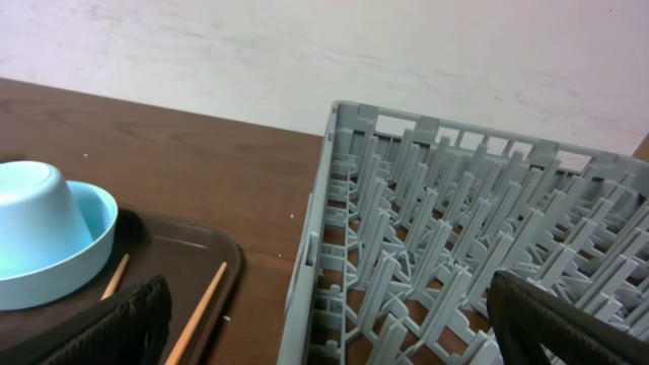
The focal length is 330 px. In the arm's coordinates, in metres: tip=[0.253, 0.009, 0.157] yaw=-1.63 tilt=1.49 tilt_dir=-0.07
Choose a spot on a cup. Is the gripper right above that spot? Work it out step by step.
Cup: pixel (44, 228)
Spot straight below the gripper: below the picture
Error right in the picture: about -0.189 m
Error up in the picture: about 0.120 m
Picture right, in the arm's axes = (cos(yaw), sin(yaw)) = (cos(-1.63), sin(-1.63)) = (-0.059, -0.998)
Picture up, in the arm's axes = (-sin(yaw), cos(yaw)) = (0.998, -0.059)
Move = error right * picture right + error up * picture up = -0.189 * (-0.059, -0.998) + 0.120 * (0.998, -0.059) = (0.131, 0.182) m
New position = tip + move = (0.253, 0.009) + (0.131, 0.182) = (0.384, 0.191) m
Distance to move = sqrt(0.131^2 + 0.182^2) = 0.224 m
Lined up (within 0.02 m)? 0.224 >= 0.02, so no
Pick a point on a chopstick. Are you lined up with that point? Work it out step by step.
Chopstick: pixel (178, 348)
Spot straight below the gripper: below the picture
Error right in the picture: about -0.082 m
Error up in the picture: about 0.078 m
Picture right, in the arm's axes = (cos(yaw), sin(yaw)) = (cos(-1.63), sin(-1.63)) = (-0.059, -0.998)
Picture up, in the arm's axes = (-sin(yaw), cos(yaw)) = (0.998, -0.059)
Move = error right * picture right + error up * picture up = -0.082 * (-0.059, -0.998) + 0.078 * (0.998, -0.059) = (0.083, 0.077) m
New position = tip + move = (0.253, 0.009) + (0.083, 0.077) = (0.336, 0.086) m
Distance to move = sqrt(0.083^2 + 0.077^2) = 0.113 m
Lined up (within 0.02 m)? 0.113 >= 0.02, so no
